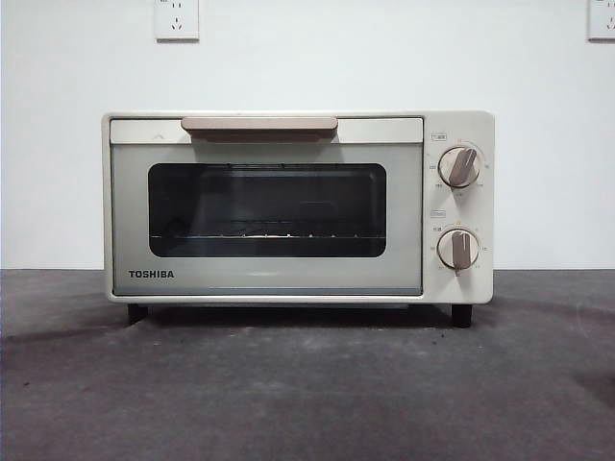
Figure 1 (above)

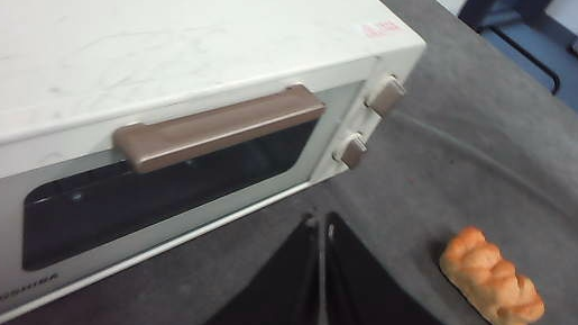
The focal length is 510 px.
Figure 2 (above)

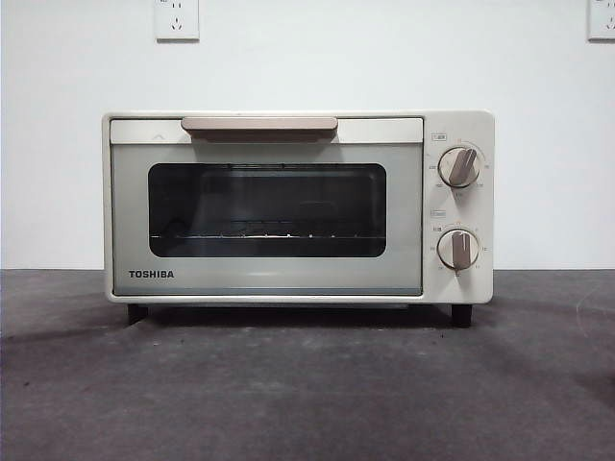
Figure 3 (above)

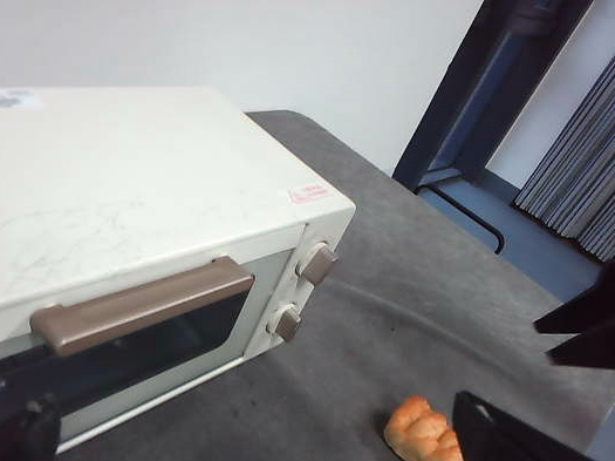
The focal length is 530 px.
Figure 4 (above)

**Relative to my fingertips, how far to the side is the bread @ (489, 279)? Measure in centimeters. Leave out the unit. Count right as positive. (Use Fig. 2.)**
16.2

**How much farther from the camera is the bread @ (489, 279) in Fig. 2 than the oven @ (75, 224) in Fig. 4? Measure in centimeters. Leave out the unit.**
19.2

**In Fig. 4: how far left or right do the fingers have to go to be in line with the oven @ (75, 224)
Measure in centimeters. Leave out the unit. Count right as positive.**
-10.6

